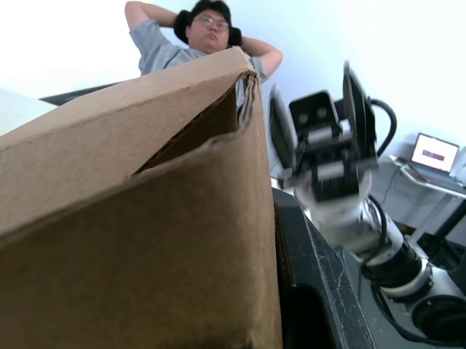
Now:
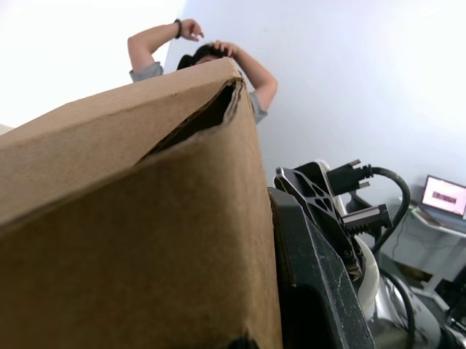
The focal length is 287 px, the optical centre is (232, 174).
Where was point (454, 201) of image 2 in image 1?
[443, 158]
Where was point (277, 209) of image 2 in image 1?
on the gripper
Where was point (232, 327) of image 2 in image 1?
on the gripper
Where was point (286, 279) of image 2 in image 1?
on the gripper
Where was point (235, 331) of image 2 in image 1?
on the gripper
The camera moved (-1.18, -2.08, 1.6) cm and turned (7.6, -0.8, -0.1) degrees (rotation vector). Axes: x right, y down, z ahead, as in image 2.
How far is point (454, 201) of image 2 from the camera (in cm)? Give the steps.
In image 1: (443, 158)
Lens distortion: too large to triangulate
Estimated depth ≈ 129.9 cm
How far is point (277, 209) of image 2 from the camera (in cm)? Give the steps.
In image 1: it moves with the camera, so can't triangulate
Estimated depth ≈ 7.6 cm
